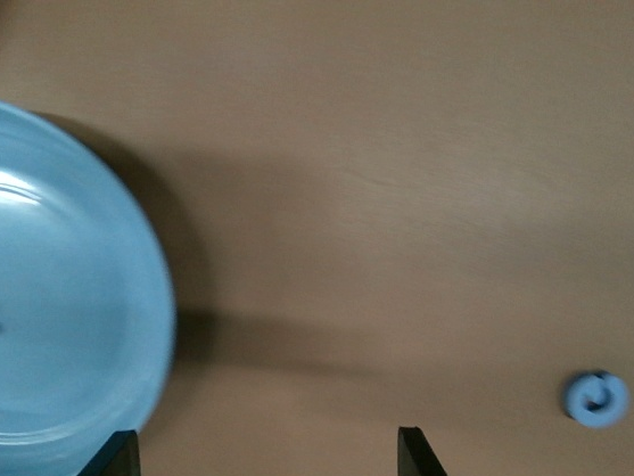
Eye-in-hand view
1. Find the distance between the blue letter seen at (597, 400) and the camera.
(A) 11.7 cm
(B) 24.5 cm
B
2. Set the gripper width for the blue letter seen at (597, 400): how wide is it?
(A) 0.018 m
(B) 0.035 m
B
